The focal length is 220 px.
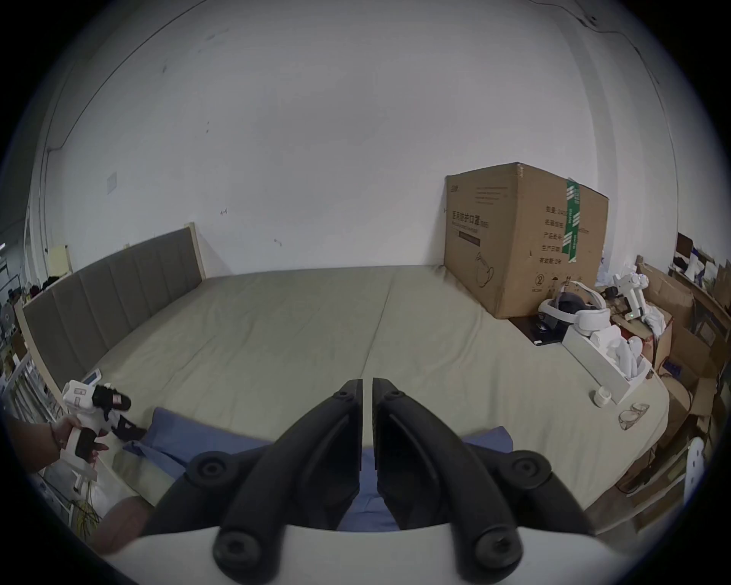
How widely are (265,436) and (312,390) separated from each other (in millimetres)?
137

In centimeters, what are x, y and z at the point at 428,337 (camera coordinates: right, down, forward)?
(17.2, 12.0, 56.0)

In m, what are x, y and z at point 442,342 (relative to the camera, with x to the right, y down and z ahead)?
(0.204, 0.131, 0.535)

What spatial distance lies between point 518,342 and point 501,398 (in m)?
0.233

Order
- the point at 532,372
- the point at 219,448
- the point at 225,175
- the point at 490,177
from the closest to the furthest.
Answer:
the point at 219,448, the point at 532,372, the point at 490,177, the point at 225,175

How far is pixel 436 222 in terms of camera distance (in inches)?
43.08

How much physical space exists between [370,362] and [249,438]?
12.03 inches

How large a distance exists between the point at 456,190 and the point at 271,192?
0.945m

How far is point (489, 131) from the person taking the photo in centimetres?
85.7

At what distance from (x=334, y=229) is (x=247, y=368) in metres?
0.842

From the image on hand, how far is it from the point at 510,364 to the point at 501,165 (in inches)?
22.92

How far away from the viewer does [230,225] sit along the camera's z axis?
3.523 feet

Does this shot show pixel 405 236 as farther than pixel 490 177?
Yes

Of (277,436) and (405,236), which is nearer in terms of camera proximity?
(277,436)

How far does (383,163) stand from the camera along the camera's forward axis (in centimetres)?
96.8

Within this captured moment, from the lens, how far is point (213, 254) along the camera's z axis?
3.741 ft

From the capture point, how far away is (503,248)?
0.581 meters

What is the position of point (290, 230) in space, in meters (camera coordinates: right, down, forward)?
(-0.406, -0.338, 1.102)

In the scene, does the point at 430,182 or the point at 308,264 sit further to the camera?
the point at 308,264

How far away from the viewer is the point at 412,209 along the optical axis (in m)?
1.067

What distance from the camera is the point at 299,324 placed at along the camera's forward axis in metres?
0.641

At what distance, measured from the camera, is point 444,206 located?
105.8 centimetres

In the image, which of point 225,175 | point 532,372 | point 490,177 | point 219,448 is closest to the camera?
point 219,448
